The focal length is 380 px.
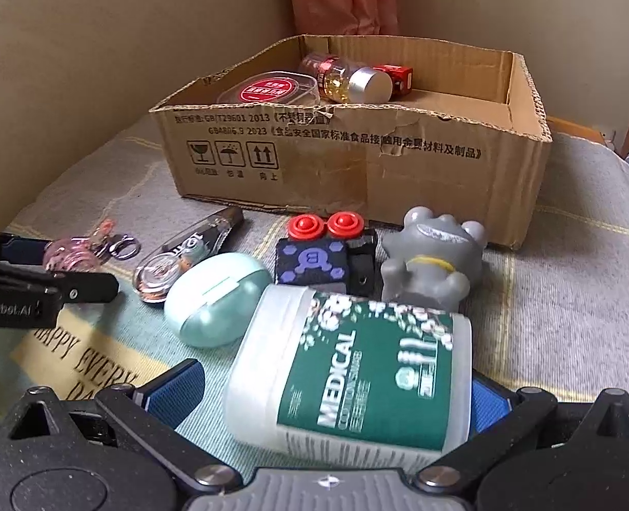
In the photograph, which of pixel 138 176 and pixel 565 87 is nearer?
pixel 138 176

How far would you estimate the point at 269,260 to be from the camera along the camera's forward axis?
233mm

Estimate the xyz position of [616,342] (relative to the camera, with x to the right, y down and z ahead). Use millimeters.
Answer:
(170, 47, 161)

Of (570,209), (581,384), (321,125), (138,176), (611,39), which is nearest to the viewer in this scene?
(581,384)

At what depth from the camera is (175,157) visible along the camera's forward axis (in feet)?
0.863

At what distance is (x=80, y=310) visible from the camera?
0.215 meters

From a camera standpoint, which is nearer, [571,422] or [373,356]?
[571,422]

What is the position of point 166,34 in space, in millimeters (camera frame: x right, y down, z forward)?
(-239, -359, 512)

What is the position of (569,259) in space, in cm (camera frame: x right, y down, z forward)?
(16.6, 0.0, 21.0)

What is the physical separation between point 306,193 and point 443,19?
0.984 metres

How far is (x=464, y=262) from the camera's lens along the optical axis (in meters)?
0.174

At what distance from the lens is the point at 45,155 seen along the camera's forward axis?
0.387m

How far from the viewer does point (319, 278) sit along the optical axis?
18.0 cm

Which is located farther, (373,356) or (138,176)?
(138,176)

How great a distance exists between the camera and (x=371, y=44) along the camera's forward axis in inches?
15.11

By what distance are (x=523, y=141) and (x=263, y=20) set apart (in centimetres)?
76.7

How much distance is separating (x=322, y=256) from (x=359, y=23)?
0.760 metres

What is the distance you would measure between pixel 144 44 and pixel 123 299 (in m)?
0.459

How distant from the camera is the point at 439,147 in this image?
18.8 cm

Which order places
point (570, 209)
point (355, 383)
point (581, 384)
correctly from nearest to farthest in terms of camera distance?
point (355, 383) < point (581, 384) < point (570, 209)

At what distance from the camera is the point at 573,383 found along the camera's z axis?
0.492 ft

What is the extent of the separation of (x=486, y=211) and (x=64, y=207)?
0.350 m

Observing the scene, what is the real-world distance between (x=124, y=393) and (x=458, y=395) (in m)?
0.103
